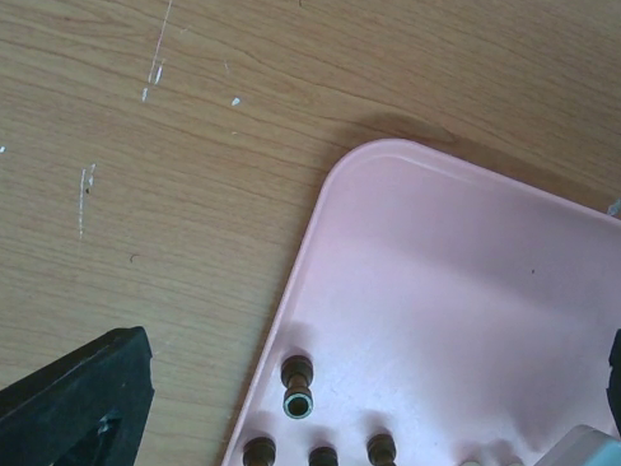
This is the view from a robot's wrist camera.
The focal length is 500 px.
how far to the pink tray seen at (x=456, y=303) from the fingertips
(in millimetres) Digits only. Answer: 176
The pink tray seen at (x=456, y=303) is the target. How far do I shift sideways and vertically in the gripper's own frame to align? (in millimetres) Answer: right: 40 and down: 99
